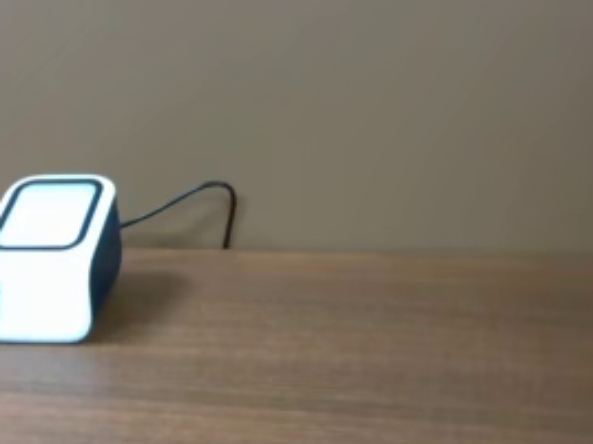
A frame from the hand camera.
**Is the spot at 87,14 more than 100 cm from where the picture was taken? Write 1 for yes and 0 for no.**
0

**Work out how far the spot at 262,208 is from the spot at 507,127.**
21.4 cm

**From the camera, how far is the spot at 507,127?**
58.3 cm

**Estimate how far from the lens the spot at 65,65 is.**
60.2 cm

